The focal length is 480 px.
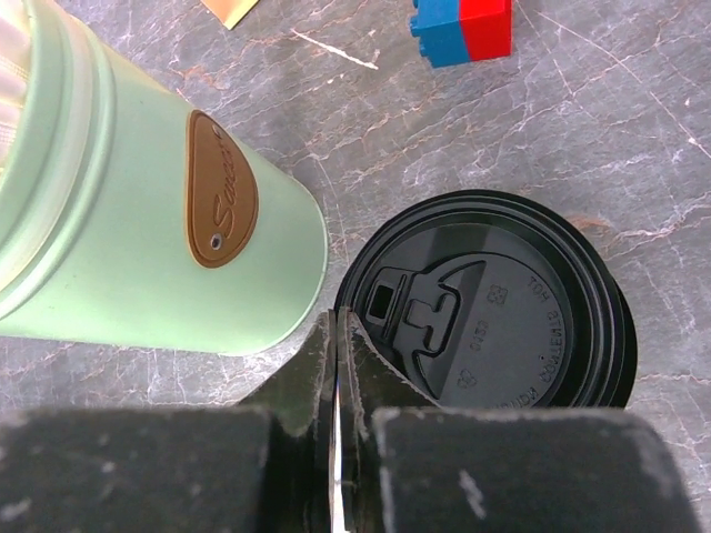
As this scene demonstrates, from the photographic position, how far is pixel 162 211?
14.5 centimetres

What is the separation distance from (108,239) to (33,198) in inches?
0.91

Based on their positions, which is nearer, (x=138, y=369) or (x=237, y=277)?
(x=237, y=277)

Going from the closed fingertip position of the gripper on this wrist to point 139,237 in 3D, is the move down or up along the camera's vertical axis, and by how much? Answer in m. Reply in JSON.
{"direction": "up", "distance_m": 0.026}

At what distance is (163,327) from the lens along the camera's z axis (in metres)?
0.175

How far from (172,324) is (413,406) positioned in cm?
12.5

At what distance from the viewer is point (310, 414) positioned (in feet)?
0.240

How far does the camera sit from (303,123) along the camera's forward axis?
0.271 meters

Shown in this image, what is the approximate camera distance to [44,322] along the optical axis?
139 mm

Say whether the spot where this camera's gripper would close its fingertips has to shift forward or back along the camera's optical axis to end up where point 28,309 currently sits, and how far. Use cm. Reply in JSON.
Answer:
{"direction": "back", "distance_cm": 2.0}

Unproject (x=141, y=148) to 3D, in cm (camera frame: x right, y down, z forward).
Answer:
(-6.2, -3.4, 13.6)

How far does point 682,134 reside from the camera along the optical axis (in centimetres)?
19.6

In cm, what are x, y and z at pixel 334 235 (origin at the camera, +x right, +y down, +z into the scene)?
(-1.1, -1.6, 24.8)

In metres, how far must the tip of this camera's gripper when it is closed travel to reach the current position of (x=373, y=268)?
0.028

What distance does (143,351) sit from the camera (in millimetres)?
281

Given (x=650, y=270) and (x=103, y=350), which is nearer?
(x=650, y=270)

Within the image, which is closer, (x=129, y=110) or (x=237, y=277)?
(x=129, y=110)

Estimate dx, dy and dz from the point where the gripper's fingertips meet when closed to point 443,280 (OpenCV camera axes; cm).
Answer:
(3.6, -1.3, 1.6)

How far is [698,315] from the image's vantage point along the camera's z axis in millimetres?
181

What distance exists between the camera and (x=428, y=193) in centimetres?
23.3

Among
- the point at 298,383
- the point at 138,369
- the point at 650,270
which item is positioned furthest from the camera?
the point at 138,369

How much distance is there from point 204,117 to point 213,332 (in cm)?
8.6

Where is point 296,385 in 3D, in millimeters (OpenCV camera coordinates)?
(-11, 22, 88)

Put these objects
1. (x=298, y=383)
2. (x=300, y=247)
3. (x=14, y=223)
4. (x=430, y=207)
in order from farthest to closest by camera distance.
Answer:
(x=300, y=247) → (x=430, y=207) → (x=14, y=223) → (x=298, y=383)

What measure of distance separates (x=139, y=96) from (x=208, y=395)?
0.550 ft

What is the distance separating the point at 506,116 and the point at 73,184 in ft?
0.605

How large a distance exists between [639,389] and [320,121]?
0.651 ft
